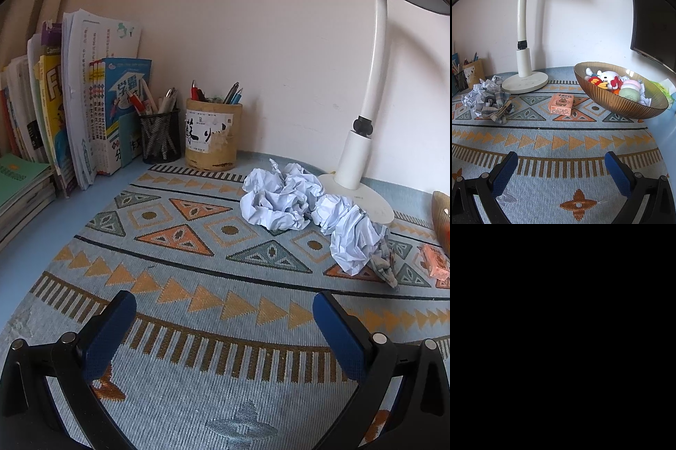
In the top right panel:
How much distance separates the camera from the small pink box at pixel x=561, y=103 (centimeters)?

21.3 cm

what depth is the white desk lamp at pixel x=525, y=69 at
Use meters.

0.325 m

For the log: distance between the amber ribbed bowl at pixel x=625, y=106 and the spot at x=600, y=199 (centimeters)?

14.6 cm

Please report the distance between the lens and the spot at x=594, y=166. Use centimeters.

13.4 cm

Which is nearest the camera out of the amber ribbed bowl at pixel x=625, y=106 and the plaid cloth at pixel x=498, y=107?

the amber ribbed bowl

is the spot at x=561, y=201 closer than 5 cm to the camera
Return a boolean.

false

